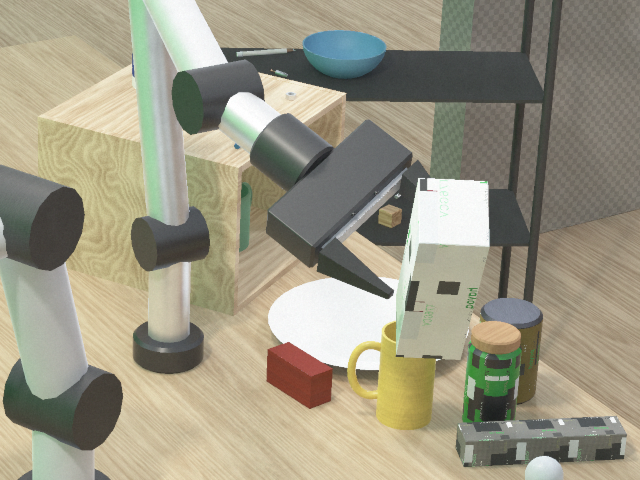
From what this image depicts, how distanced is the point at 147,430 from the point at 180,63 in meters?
0.47

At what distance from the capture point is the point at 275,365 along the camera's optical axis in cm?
260.0

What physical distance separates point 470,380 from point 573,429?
13.0 cm

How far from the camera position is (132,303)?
2.79 m

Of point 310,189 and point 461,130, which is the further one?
point 461,130

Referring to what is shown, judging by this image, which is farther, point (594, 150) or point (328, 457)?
point (594, 150)

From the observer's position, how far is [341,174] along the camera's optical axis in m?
2.15

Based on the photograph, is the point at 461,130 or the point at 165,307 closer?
the point at 165,307

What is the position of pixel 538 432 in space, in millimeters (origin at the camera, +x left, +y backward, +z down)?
(-247, -2477, 218)

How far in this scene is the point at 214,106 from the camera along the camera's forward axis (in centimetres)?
217.6

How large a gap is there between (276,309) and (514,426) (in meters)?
0.40

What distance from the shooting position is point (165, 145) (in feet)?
8.33

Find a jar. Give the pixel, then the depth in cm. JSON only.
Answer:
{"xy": [492, 373], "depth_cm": 249.2}

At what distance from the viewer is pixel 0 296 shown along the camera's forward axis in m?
2.79

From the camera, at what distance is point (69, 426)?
2.22 m

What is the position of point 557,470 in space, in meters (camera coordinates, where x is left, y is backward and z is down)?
(-0.260, -2.403, 0.253)

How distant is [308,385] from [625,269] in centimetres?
222.2

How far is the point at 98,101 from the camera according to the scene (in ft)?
9.36
